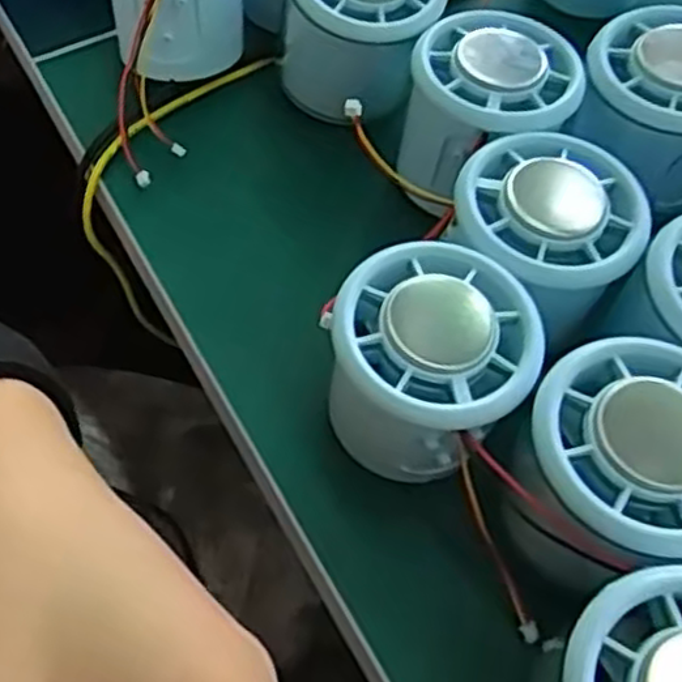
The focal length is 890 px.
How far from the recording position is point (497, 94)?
0.287m

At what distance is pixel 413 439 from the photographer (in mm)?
255

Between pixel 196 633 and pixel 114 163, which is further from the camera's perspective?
pixel 114 163

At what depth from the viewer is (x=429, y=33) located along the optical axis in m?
0.301

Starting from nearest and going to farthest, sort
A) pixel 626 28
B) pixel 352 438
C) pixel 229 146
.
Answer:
1. pixel 352 438
2. pixel 626 28
3. pixel 229 146

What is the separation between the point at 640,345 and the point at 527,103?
3.48 inches

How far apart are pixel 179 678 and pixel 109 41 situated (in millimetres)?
281

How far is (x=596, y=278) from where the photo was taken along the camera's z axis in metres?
0.263

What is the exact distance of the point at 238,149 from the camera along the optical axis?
13.36 inches

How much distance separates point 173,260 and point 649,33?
7.09 inches

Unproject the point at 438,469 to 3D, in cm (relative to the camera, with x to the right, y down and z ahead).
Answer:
(2.8, 3.8, 27.4)

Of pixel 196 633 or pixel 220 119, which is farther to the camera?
pixel 220 119

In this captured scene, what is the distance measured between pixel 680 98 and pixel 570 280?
81 mm

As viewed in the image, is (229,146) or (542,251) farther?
(229,146)

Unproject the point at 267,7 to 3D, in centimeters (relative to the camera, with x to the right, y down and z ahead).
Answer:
(-3.1, -14.0, 36.1)

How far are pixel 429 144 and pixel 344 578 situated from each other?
0.146m

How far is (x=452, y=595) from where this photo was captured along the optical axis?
0.271 metres

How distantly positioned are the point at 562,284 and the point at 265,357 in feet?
0.312

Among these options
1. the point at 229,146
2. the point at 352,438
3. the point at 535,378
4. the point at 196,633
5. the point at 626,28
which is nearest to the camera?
the point at 196,633

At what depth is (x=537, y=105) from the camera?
287mm

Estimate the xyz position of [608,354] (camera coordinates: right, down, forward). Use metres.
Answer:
(0.070, 0.003, 0.247)

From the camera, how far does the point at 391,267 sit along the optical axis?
0.850 feet

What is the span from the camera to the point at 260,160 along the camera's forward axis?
337 millimetres
